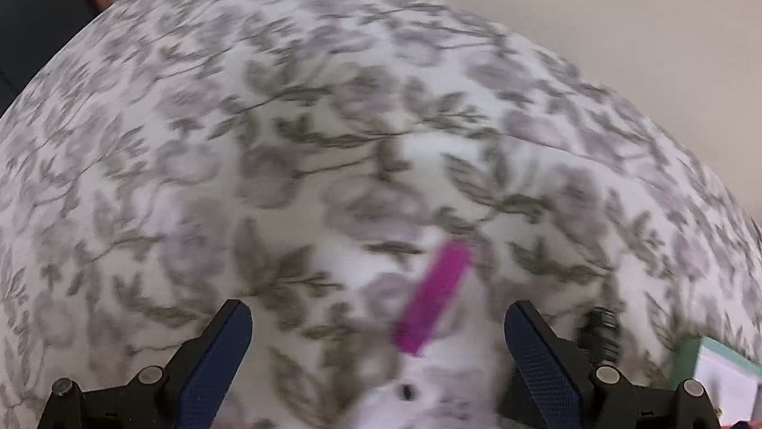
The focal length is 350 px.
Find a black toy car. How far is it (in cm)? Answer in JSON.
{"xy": [602, 330], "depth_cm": 18.6}
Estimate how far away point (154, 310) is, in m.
0.198
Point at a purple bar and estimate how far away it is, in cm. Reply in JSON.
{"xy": [433, 298], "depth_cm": 20.7}
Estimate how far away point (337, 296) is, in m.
0.213
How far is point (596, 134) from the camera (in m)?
0.282
